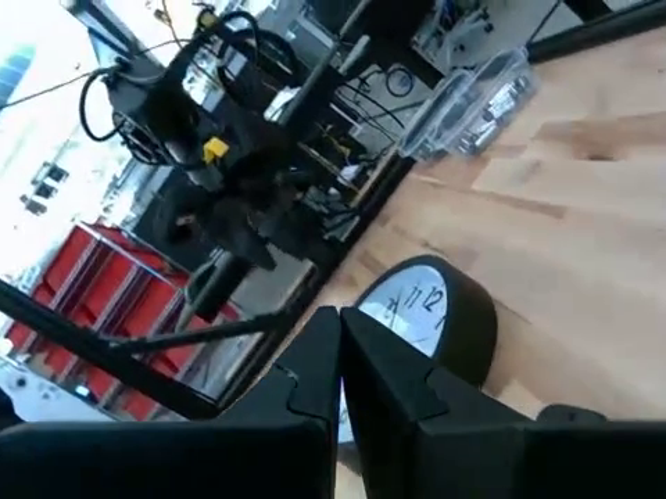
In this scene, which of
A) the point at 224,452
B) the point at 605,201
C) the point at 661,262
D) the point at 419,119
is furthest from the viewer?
the point at 419,119

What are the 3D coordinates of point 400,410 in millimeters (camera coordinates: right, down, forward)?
(9, 23, 64)

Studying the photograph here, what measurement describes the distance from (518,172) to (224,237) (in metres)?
0.30

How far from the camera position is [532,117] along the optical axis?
0.47m

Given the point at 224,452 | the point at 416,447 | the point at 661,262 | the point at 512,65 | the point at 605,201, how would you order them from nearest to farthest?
the point at 224,452
the point at 416,447
the point at 661,262
the point at 605,201
the point at 512,65

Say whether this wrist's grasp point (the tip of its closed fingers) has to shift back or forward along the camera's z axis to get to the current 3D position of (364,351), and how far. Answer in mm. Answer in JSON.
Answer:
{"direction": "back", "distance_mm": 28}

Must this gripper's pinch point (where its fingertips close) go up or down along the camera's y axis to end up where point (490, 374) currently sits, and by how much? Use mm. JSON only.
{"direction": "down", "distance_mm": 68}

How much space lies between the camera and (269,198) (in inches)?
20.97

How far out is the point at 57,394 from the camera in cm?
341.0

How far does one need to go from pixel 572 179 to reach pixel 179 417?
0.72 m

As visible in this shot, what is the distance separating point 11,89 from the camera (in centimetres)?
302.7

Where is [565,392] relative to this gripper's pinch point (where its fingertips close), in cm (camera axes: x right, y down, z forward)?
(12.5, 6.0, 14.5)

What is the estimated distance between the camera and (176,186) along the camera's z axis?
17.93 inches

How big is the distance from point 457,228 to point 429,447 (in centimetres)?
43.1

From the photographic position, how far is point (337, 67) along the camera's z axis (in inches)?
45.92

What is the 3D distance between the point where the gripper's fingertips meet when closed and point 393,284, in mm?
340

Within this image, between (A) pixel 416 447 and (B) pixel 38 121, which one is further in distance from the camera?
(B) pixel 38 121

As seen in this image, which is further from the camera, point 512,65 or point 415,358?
point 512,65

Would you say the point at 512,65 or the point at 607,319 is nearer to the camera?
the point at 607,319

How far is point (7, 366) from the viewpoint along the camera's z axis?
334.3 centimetres

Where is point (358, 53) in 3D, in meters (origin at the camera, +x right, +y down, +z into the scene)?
(0.071, -0.566, 1.301)

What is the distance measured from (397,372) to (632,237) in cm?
26.9

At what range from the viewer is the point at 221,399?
79.8 centimetres

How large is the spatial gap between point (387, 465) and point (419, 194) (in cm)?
55.9

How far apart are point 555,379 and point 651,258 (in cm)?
8.5

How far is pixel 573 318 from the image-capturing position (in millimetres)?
280

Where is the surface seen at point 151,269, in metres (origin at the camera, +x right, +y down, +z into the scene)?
(-1.360, 0.150, 3.276)
